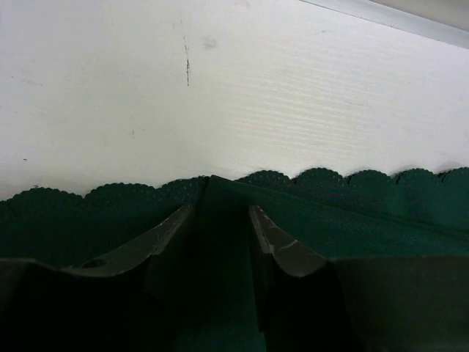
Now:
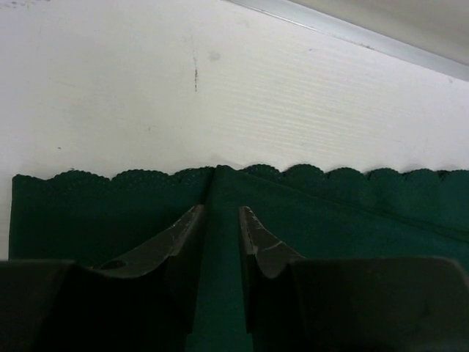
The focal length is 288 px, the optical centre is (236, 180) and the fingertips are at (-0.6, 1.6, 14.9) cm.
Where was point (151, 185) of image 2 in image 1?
[133, 202]
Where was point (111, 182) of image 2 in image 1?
[84, 200]
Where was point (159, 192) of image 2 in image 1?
[141, 211]
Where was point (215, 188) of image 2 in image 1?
[211, 204]
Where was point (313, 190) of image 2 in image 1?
[330, 199]
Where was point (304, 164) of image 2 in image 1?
[319, 168]
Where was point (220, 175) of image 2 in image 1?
[215, 187]
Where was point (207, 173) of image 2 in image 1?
[200, 184]
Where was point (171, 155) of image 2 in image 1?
[160, 164]
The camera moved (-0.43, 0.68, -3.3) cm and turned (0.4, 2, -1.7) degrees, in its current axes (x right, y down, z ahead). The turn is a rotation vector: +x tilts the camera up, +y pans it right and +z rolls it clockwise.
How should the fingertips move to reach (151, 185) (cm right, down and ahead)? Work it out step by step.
Match in image 1: (133, 202)
Lens distortion: small
Without the rotation = (133, 202) rotated by (-0.4, -2, 1.7) degrees = (121, 201)
Shift in x = 121 - 151 = -30 px
Pixels from centre = 121 - 236 = -115 px
Depth = (focal length · move right - pixels from centre · move ahead) / shift = (288 · (-0.43) - (-115) · (-3.3)) / (-30) = (-123.84 - 379.5) / (-30) = -503.34 / (-30) = 16.8 cm
Right of the camera = (x - centre x) · depth / focal length = (151 - 236) · 16.8 / 288 = -5.0 cm
Down from the camera = (y - centre y) · depth / focal length = (185 - 180) · 16.8 / 288 = 0.3 cm
From the fingertips = (right, down, depth) - fingertips = (-5.0, 0.3, 16.8) - (-0.6, 1.6, 14.9) = (-4.4, -1.3, 1.9) cm
Would closing now pinch that exact spot? no
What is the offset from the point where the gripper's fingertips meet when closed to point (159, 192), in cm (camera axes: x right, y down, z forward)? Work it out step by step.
Match in image 1: (141, 211)
Lens distortion: small
Without the rotation = (141, 211) rotated by (-0.4, -2, 1.7) degrees = (129, 210)
Shift in x = 129 - 159 = -30 px
Pixels from centre = 129 - 236 = -107 px
Depth = (focal length · move right - pixels from centre · move ahead) / shift = (288 · (-0.43) - (-107) · (-3.3)) / (-30) = (-123.84 - 353.1) / (-30) = -476.94 / (-30) = 15.9 cm
Right of the camera = (x - centre x) · depth / focal length = (159 - 236) · 15.9 / 288 = -4.3 cm
Down from the camera = (y - centre y) · depth / focal length = (192 - 180) · 15.9 / 288 = 0.7 cm
From the fingertips = (right, down, depth) - fingertips = (-4.3, 0.7, 15.9) - (-0.6, 1.6, 14.9) = (-3.7, -0.9, 1.0) cm
Would closing now pinch that exact spot? maybe
